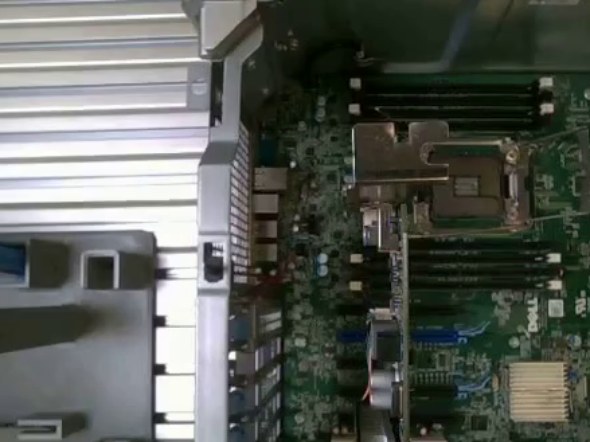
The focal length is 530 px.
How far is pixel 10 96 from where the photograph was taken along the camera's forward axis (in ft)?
1.60

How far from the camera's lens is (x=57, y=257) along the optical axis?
447mm

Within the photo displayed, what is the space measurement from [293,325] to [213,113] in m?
0.18

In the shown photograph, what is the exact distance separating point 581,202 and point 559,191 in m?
0.02

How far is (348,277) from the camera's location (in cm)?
40.7

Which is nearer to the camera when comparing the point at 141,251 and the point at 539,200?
the point at 539,200

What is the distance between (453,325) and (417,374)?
4.7cm

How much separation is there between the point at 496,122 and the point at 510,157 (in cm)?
3.0

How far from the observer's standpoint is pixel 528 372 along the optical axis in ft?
1.24

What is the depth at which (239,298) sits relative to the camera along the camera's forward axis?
286 millimetres

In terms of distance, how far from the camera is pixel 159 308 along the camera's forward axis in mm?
446

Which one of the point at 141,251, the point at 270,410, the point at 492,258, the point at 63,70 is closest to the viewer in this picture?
the point at 270,410

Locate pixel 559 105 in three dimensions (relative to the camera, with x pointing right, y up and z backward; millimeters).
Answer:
(210, 92, -410)

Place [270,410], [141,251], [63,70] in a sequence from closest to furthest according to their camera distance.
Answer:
[270,410]
[141,251]
[63,70]

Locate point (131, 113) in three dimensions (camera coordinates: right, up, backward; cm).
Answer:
(-13.9, 9.1, -47.3)

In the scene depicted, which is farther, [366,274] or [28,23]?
[28,23]

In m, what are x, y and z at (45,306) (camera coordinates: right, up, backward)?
(-0.190, -0.066, -0.414)

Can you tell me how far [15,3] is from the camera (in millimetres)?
498

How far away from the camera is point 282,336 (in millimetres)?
409

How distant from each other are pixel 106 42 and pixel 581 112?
0.40m

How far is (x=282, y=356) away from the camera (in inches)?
16.02

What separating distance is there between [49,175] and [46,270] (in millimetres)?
89

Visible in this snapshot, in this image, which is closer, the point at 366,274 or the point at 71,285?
the point at 366,274
